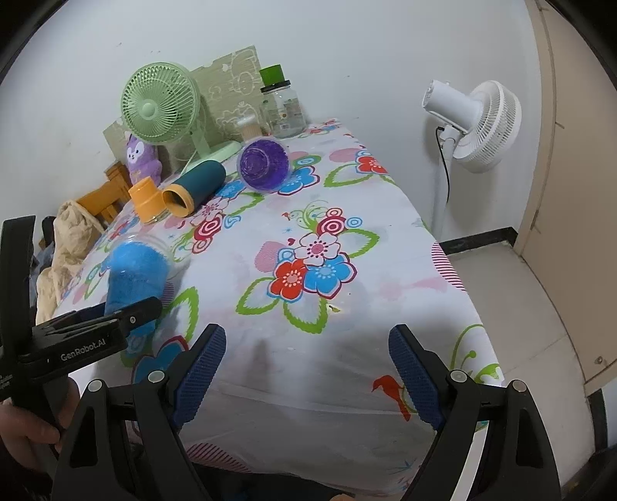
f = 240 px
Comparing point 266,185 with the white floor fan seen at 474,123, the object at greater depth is the white floor fan seen at 474,123.
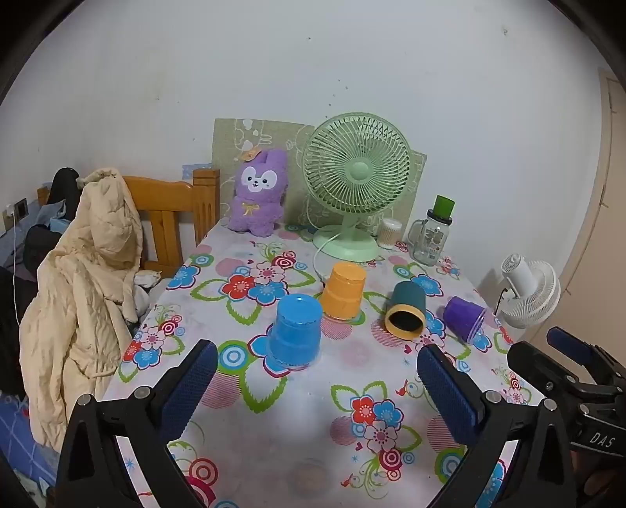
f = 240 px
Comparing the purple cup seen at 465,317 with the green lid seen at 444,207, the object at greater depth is the green lid.
